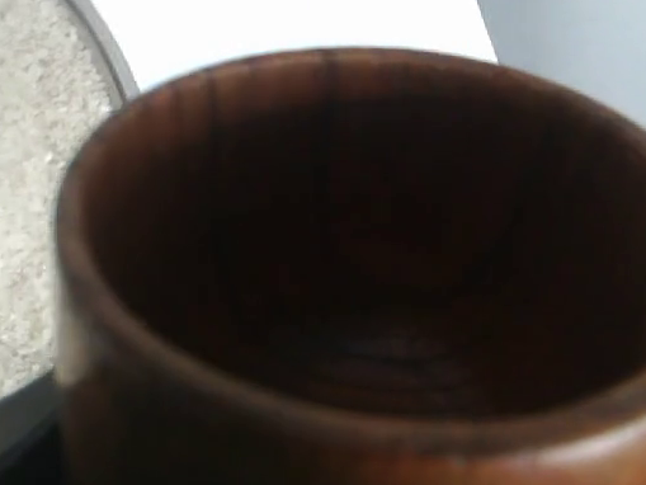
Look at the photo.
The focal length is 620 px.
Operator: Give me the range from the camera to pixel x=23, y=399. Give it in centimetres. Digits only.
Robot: 8.4
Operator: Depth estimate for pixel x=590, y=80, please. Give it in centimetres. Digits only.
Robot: 47.6
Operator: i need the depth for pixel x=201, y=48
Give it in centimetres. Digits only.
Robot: 32.0
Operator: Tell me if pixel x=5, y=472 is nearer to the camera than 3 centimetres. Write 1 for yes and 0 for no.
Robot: 0
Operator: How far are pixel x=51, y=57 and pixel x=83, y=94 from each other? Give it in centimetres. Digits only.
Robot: 1.7
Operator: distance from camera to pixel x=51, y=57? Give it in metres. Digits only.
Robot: 0.245
